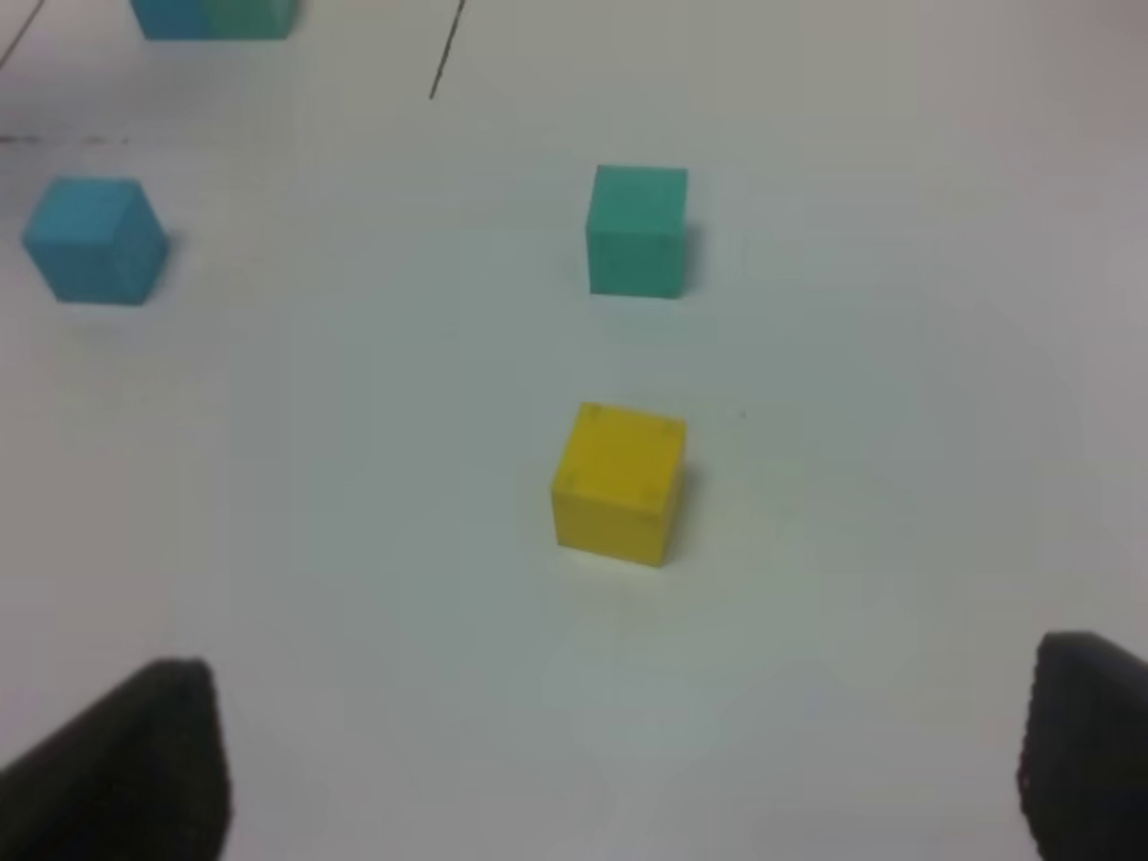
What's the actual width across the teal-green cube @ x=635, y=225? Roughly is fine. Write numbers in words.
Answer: Four centimetres.
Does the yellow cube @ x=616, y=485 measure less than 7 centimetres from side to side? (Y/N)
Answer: Y.
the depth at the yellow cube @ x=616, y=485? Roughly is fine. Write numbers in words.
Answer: Thirty-eight centimetres.
